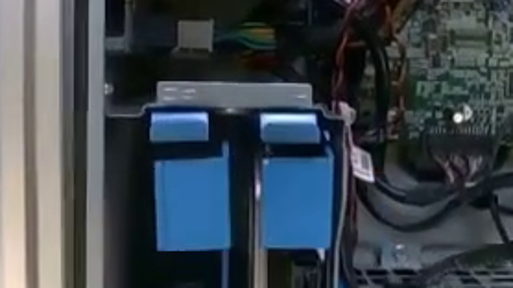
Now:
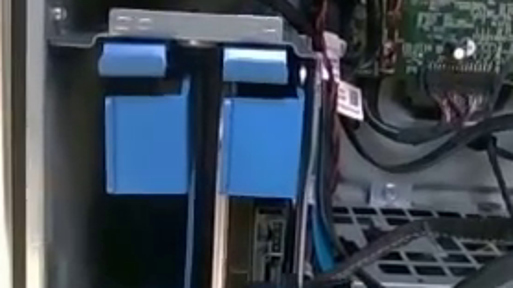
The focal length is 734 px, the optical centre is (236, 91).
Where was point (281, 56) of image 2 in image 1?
[311, 118]
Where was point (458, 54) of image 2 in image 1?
[457, 118]
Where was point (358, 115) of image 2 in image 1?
[370, 178]
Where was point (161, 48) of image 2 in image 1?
[204, 116]
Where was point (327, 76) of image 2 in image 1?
[346, 139]
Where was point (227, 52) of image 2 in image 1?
[264, 117]
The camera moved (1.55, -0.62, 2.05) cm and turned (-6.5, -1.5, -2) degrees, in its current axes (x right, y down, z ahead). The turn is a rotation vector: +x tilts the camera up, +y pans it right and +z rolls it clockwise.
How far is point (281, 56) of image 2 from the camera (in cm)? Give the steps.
Same point in image 1: (311, 118)
Lens distortion: small
Corrected for the turn = (311, 118) rotated by (6.5, 1.5, 2) degrees = (331, 38)
Shift in x = 331 - 281 = 50 px
Pixels from centre = 331 - 236 = 95 px
Depth = (focal length * move right - pixels from centre * move ahead) / shift = (734 * 1.55 - 95 * 2.05) / 50 = (1137.7 - 194.75) / 50 = 942.95 / 50 = 18.9 cm
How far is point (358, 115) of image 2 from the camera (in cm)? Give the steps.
Same point in image 1: (370, 178)
Lens distortion: small
Corrected for the turn = (370, 178) rotated by (6.5, 1.5, 2) degrees = (387, 100)
Shift in x = 387 - 358 = 29 px
Pixels from centre = 387 - 236 = 151 px
Depth = (focal length * move right - pixels from centre * move ahead) / shift = (734 * 1.55 - 151 * 2.05) / 29 = (1137.7 - 309.55) / 29 = 828.15 / 29 = 28.6 cm
